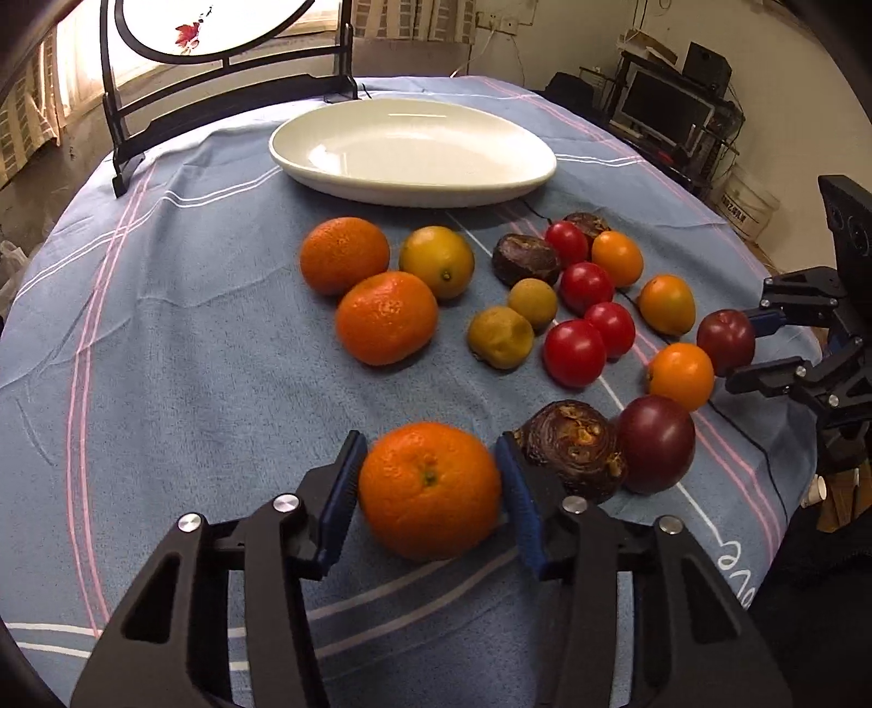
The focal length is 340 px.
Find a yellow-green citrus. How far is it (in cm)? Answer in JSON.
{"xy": [436, 261], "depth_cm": 14.8}
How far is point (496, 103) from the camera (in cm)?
47.5
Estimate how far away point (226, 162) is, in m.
0.264
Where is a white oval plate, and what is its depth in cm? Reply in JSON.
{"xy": [490, 188], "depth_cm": 18.6}
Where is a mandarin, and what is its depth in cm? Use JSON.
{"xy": [430, 490], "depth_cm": 8.5}
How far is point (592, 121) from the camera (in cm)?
90.5
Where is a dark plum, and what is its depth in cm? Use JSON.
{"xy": [657, 443], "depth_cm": 10.2}
